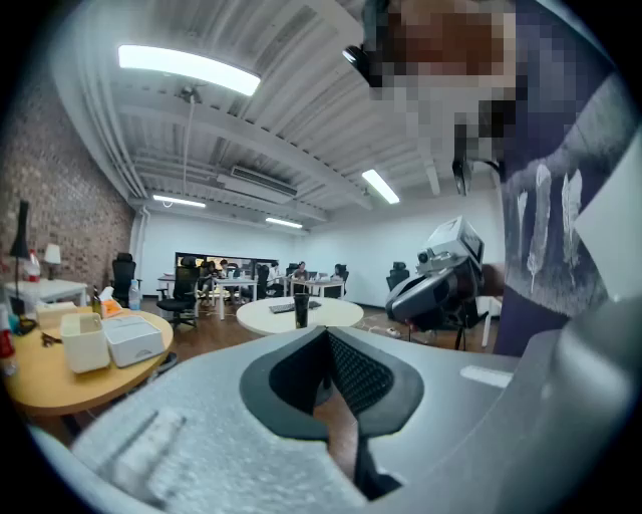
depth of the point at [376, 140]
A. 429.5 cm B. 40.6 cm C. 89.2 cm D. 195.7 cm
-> D. 195.7 cm
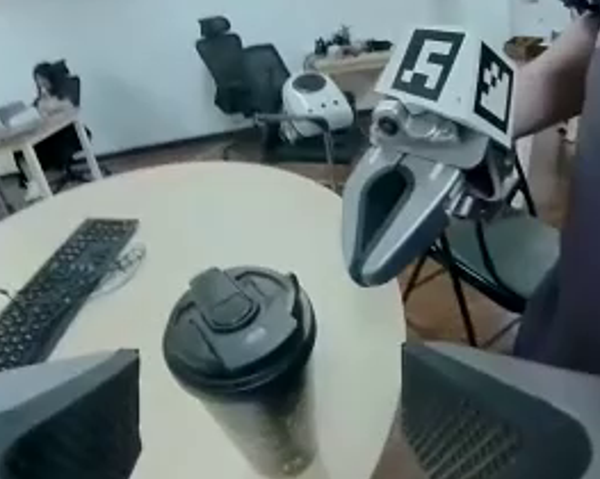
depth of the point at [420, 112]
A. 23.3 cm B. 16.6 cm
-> A. 23.3 cm
